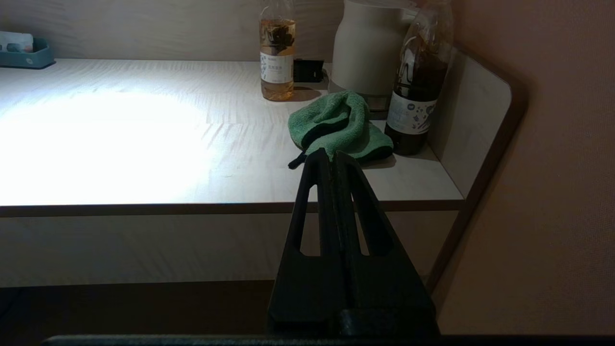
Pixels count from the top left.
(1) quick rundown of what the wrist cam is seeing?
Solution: A black gripper points toward a crumpled green cloth on a pale surface with a dark front edge. Behind and beside the cloth are two labelled bottles and a pale jug-like container. A reddish-brown wall is on the right, and much of the left side of the surface is empty.
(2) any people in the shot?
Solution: No, nobody visible.
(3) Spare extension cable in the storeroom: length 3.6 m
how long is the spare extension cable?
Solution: The spare extension cable is 3.6 m long.
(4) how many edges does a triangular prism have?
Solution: Nine edges.
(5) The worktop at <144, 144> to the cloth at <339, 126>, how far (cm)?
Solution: The actual distance between the worktop at <144, 144> and the cloth at <339, 126> is close to 30.3 centimetres.
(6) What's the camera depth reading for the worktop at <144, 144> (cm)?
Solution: The camera is separated from the worktop at <144, 144> by 47.5 centimetres.
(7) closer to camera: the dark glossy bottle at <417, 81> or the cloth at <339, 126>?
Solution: Checking the dark glossy bottle at <417, 81> against the cloth at <339, 126>, the one with less depth is the dark glossy bottle.
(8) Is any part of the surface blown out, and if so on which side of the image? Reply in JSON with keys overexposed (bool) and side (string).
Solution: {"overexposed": true, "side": "left"}
